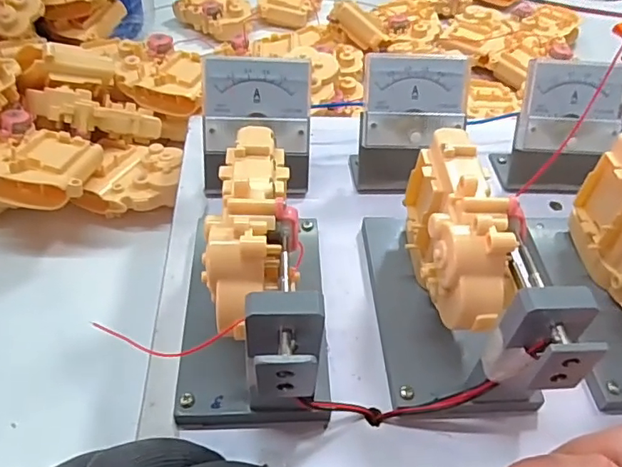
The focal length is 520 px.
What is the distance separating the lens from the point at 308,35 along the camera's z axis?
568mm

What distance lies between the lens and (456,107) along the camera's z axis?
325mm

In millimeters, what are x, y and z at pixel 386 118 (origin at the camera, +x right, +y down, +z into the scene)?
(47, -72, 327)

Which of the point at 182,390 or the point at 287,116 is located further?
the point at 287,116

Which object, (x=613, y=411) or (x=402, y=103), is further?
(x=402, y=103)

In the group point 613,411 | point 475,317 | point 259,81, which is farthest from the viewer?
point 259,81

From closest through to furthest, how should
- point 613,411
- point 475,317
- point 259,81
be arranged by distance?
1. point 475,317
2. point 613,411
3. point 259,81

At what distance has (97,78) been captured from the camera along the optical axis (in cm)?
42.8

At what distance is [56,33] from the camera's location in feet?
1.734

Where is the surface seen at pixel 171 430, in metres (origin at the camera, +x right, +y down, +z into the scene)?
(-0.061, 0.086, 0.228)

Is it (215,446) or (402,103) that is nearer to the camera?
(215,446)

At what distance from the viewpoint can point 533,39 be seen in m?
0.584

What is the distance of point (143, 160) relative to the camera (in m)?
0.404

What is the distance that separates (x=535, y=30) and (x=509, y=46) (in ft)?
0.221

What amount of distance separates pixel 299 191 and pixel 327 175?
0.031m

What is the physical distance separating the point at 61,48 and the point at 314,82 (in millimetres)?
202

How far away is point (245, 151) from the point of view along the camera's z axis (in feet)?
0.782

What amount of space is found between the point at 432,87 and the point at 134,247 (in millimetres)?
238

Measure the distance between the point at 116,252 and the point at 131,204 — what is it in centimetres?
3.7

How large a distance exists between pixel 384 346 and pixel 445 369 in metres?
0.032

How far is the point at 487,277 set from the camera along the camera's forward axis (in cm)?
21.4

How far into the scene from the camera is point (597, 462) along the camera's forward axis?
0.611 ft

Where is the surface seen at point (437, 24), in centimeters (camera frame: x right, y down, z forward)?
(14.7, -24.2, 60.7)
